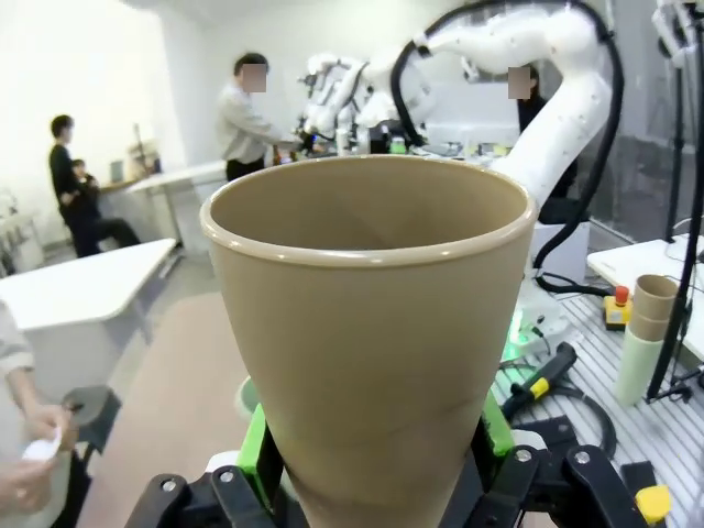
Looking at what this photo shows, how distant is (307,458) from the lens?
0.095m

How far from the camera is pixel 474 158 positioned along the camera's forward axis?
86.00 inches

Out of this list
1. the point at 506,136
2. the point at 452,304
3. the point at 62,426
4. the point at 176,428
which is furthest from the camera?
the point at 506,136

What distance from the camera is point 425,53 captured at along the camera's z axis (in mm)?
771

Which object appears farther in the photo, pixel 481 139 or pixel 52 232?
pixel 52 232

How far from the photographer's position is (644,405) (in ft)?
1.953

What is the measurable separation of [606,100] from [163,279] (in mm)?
3516

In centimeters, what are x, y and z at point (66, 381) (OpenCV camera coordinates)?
(-115.7, 44.8, 129.9)

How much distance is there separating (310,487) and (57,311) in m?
1.289

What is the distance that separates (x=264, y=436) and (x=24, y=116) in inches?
207.88

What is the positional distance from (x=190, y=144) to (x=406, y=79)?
3.246 m

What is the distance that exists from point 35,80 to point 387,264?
5.165 m

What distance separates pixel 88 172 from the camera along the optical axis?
364.8 cm

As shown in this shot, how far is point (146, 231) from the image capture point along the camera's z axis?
373.5cm

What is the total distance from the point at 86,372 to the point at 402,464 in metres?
1.605

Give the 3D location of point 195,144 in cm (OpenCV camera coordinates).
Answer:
(-149.6, -121.4, 353.0)

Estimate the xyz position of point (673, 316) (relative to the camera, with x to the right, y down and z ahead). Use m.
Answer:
(0.485, 0.068, 0.461)

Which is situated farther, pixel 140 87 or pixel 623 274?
pixel 140 87

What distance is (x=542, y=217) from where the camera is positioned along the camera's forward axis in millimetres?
2133

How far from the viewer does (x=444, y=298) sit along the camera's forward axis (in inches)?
2.61

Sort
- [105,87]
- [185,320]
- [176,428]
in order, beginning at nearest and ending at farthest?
[176,428]
[185,320]
[105,87]

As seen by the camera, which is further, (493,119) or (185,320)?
(493,119)

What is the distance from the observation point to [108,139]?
3.567 meters
